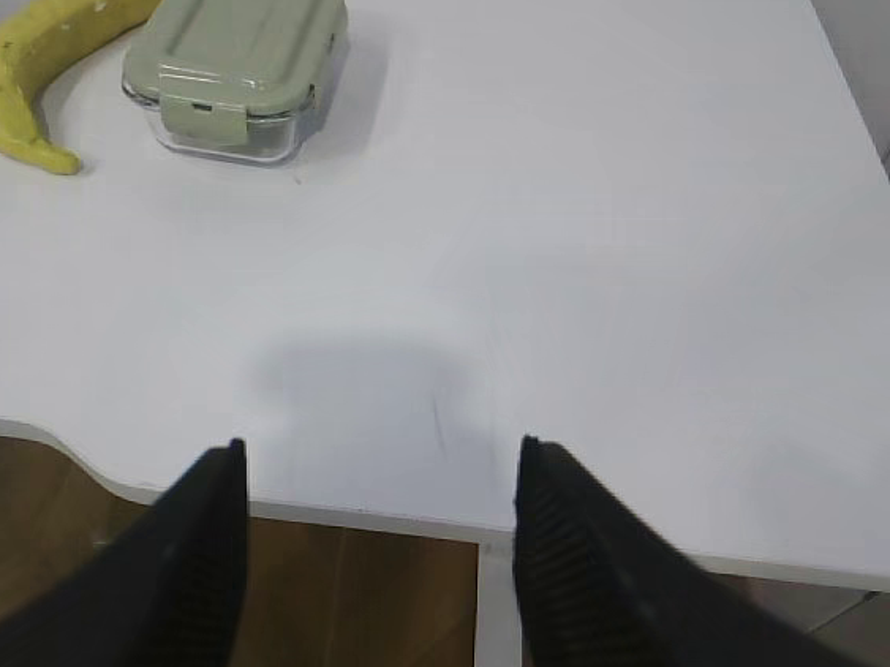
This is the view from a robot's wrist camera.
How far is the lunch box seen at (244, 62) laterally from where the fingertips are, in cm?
left by 6.8 centimeters
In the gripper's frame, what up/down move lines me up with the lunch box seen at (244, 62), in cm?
up by 3.2 centimeters
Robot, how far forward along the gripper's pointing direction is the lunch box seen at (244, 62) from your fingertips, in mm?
355 millimeters
